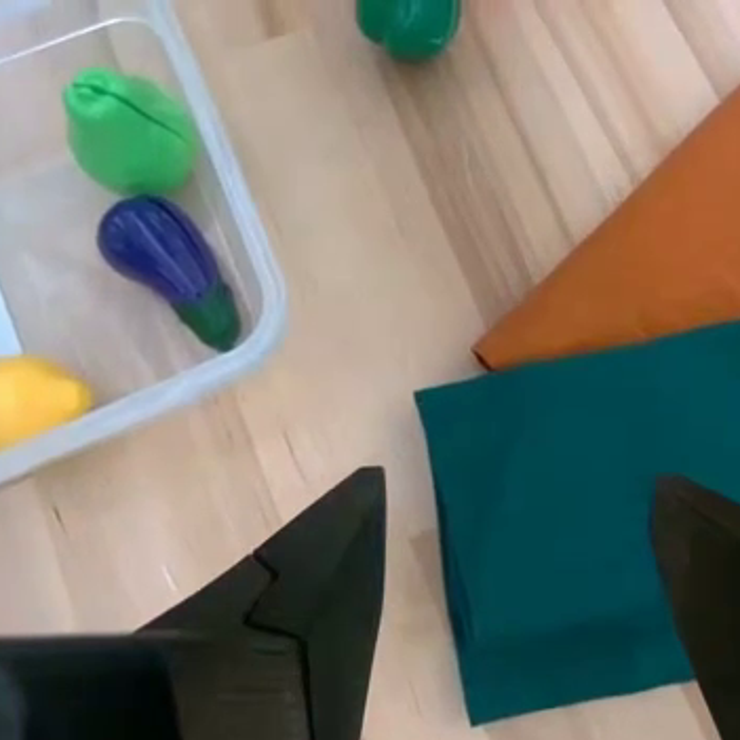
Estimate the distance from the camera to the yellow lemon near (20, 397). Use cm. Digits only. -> 25.3
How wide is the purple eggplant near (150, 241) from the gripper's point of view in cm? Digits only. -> 2.8
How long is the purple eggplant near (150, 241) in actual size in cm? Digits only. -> 6.3
